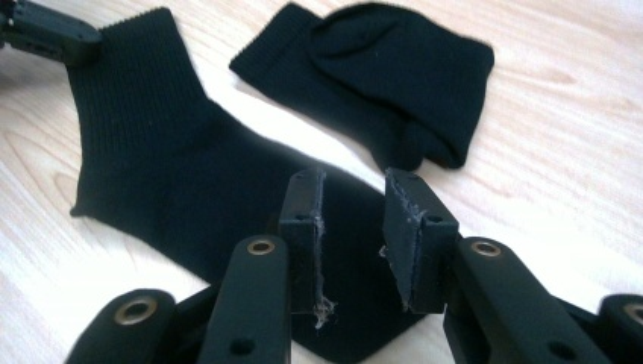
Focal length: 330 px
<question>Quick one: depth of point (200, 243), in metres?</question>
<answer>Maybe 0.159 metres.</answer>
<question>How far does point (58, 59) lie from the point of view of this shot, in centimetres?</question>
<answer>Approximately 19.4 centimetres.</answer>
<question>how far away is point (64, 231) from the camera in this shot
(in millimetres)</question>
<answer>Around 165 millimetres.</answer>
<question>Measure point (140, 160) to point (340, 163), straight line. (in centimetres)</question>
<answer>Close to 10.9 centimetres.</answer>
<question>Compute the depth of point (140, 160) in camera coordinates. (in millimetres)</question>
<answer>Point (140, 160) sits about 179 millimetres away.</answer>
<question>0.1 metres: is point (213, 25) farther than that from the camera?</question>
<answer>Yes</answer>
